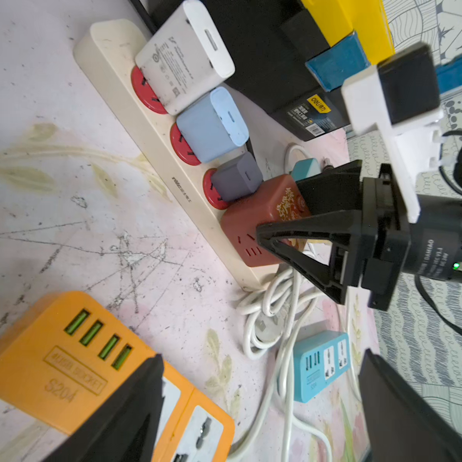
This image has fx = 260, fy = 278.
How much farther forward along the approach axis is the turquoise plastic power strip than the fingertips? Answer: 0.164 m.
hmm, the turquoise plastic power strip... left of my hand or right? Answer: Right.
